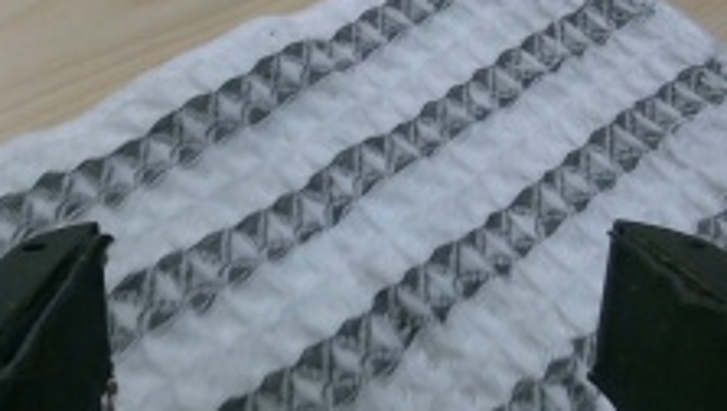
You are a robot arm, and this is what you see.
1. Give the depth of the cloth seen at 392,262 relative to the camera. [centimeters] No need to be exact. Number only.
17
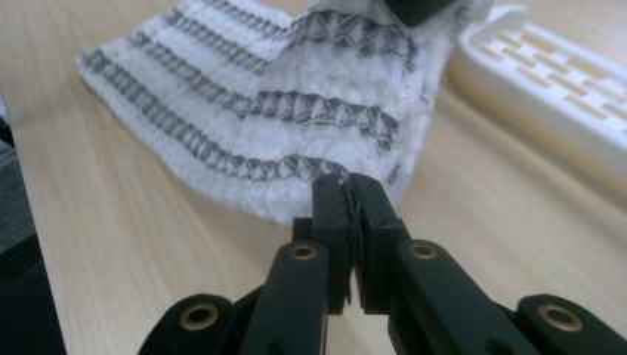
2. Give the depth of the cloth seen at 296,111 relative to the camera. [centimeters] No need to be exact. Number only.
13
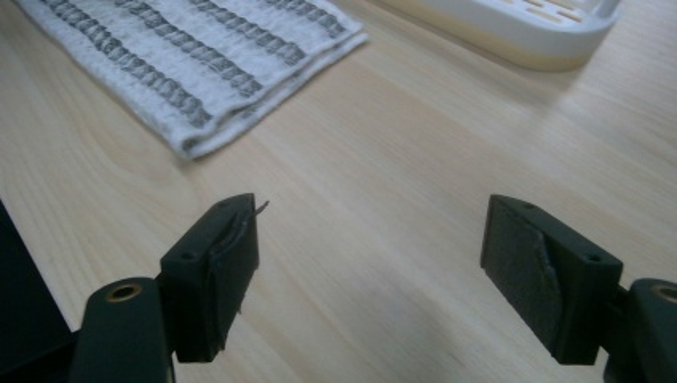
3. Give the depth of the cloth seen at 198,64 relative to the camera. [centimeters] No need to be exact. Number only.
21
